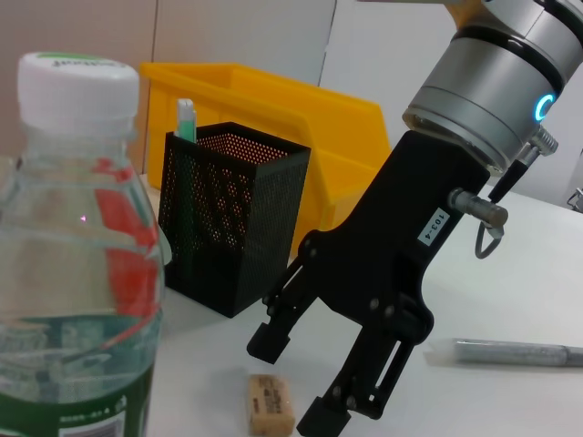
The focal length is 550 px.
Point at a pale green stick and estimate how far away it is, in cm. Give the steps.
Position in the image: (184, 119)
Endpoints: (185, 99), (185, 139)
Apparent size = 139 - 99 = 40 px
True size ≈ 2.5 cm
Distance from the camera = focal length * true size / apparent size = 550 * 2.5 / 40 = 34.4 cm
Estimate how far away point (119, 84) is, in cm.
15.2
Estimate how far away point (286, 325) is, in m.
0.308
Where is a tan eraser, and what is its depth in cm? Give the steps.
Position in the image: (271, 402)
Endpoints: (248, 405), (291, 405)
Apparent size = 291 - 248 = 43 px
True size ≈ 2.2 cm
Distance from the camera = focal length * true size / apparent size = 550 * 2.2 / 43 = 28.1 cm
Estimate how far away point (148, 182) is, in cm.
56.3
